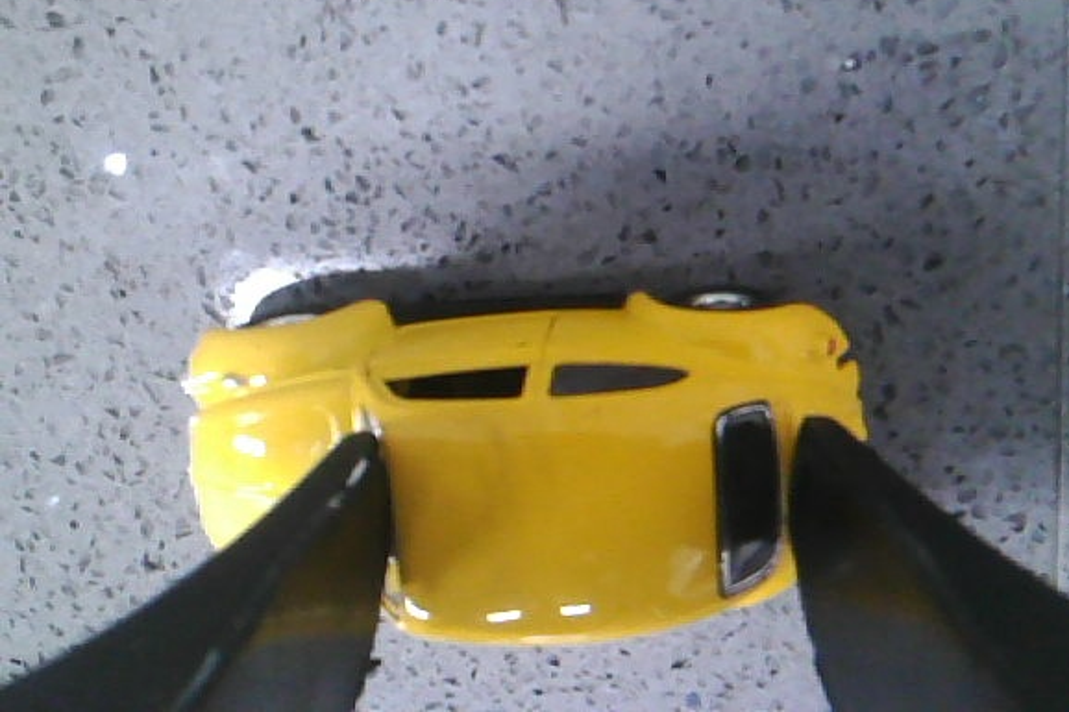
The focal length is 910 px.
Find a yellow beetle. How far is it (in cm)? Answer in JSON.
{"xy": [589, 461], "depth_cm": 11.6}
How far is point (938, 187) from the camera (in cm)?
14.3
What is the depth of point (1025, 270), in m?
0.145
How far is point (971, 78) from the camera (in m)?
0.140
